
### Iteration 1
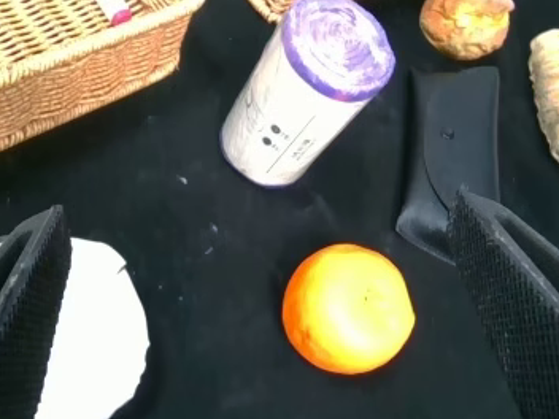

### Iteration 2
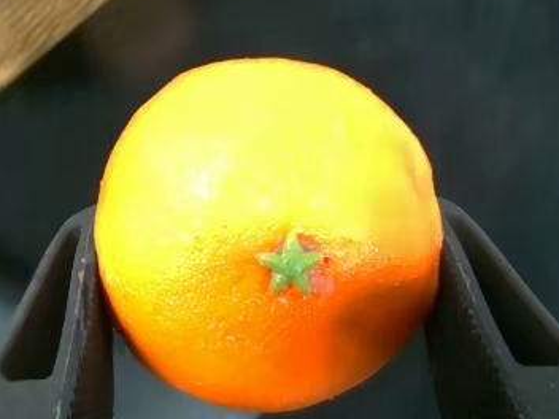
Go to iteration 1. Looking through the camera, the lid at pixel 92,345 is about 248 millimeters away.
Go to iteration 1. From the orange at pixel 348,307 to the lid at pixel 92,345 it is 136 millimeters.
